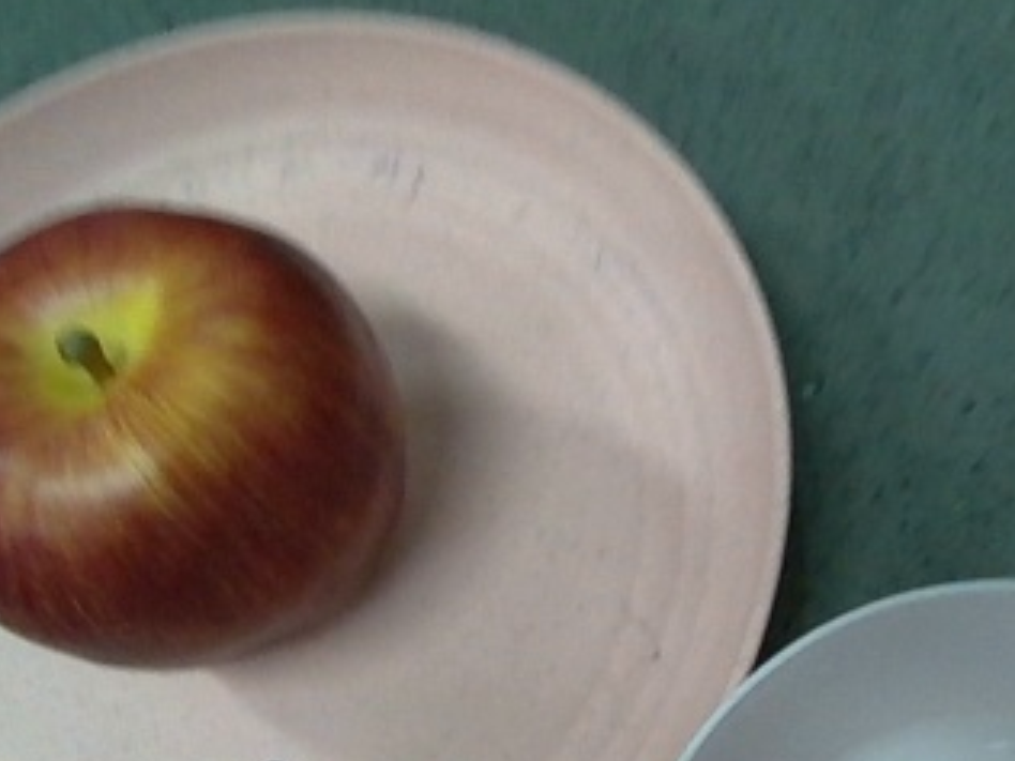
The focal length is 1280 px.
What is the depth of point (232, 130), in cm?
29.7
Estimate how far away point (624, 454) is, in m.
0.27
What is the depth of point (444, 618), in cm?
25.8
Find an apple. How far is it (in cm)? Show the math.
Position in the image: (155, 451)
Opposite edges: (149, 210), (149, 666)
Apparent size = 666 - 210 = 456 px
Physical size ~ 7.4 cm
Distance from the camera = focal length * physical size / apparent size = 1280 * 7.4 / 456 = 20.8 cm
